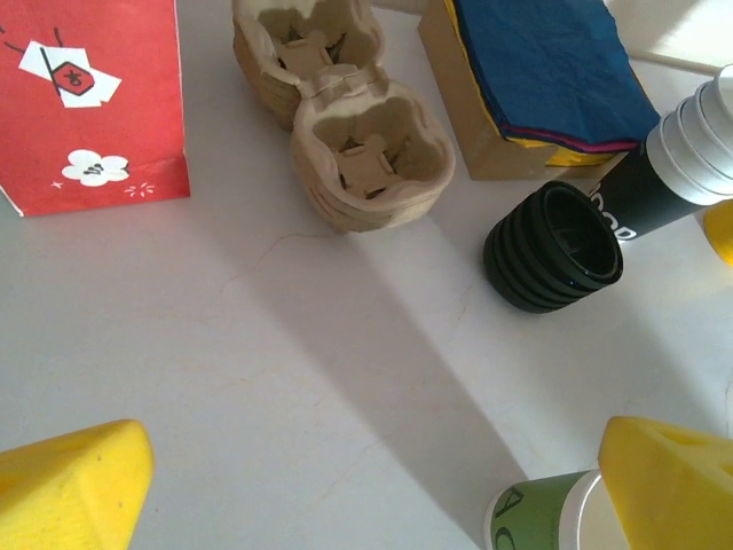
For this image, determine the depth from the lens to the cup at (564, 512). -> around 22.6 centimetres
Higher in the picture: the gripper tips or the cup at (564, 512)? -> the gripper tips
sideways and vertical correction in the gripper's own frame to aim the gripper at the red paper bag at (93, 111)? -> left by 14.7 centimetres; up by 4.7 centimetres
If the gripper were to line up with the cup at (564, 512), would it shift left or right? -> right
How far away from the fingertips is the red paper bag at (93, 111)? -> around 23.5 centimetres
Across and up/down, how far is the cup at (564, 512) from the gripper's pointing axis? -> right by 9.7 centimetres; down by 13.4 centimetres
